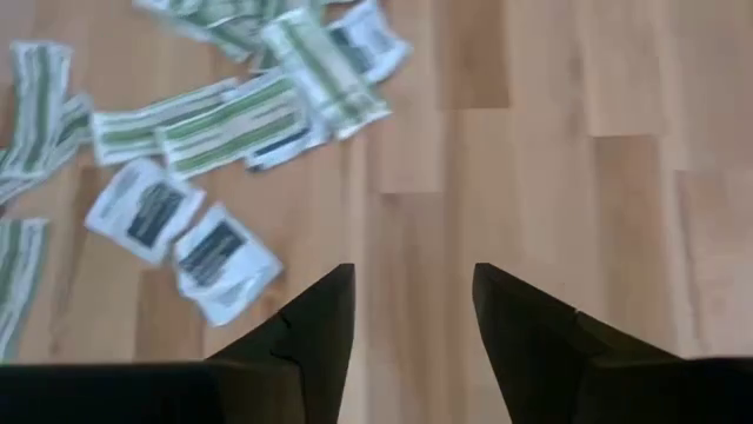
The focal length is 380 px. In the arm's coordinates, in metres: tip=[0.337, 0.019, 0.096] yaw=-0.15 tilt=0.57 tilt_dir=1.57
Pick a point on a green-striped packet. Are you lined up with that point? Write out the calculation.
Green-striped packet: at (344, 99)
Where the gripper would land: (419, 283)
Gap right in the image ≈ -0.042 m
Gap up in the image ≈ 0.107 m
Image right, in the arm's axes = (cos(yaw), sin(yaw)) = (cos(-0.15), sin(-0.15)) = (0.989, -0.149)
Image up, in the arm's axes = (-sin(yaw), cos(yaw)) = (0.149, 0.989)
Move = gap right · image right + gap up · image up = -0.042 · (0.989, -0.149) + 0.107 · (0.149, 0.989) = (-0.026, 0.112) m
Target = tip + move = (0.337, 0.019) + (-0.026, 0.112) = (0.311, 0.131) m
Distance to move = √((-0.026)² + 0.112²) = 0.115 m
Lined up (within 0.02 m)? 0.115 ≥ 0.02, so no
